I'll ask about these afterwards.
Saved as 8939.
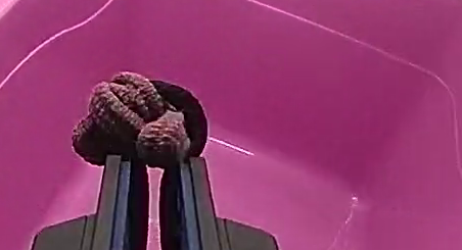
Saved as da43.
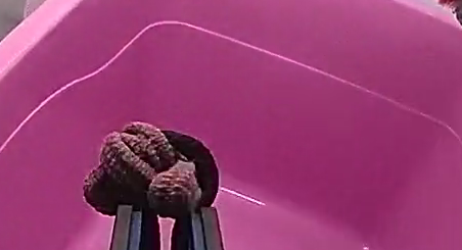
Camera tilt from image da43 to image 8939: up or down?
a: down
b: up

a

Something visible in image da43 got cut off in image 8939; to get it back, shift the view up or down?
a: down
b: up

b

